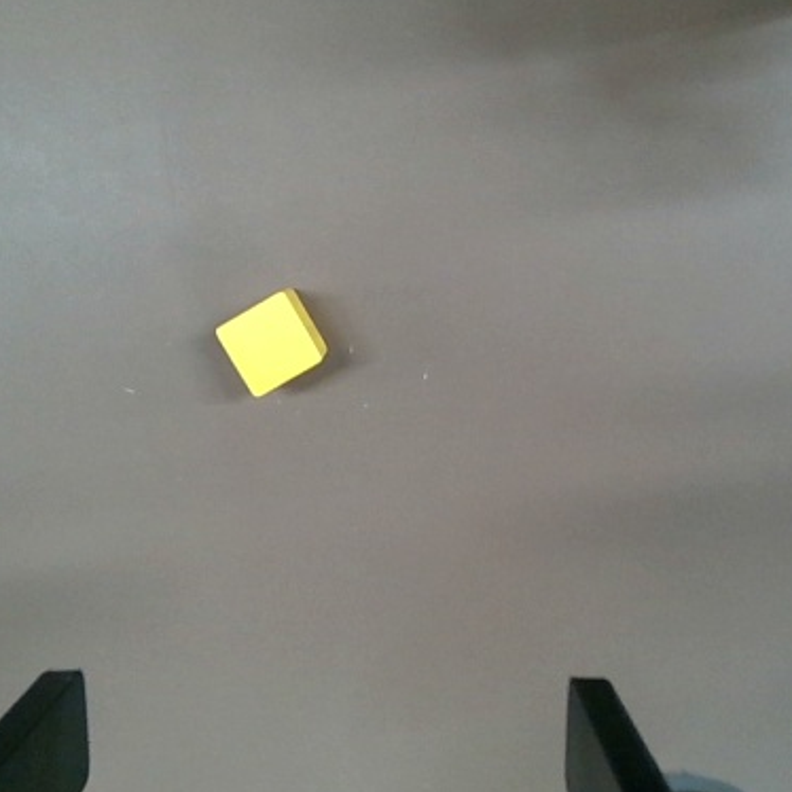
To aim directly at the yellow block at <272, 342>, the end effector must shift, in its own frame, up.
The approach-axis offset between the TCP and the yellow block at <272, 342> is 342mm.
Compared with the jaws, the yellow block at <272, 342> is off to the left.
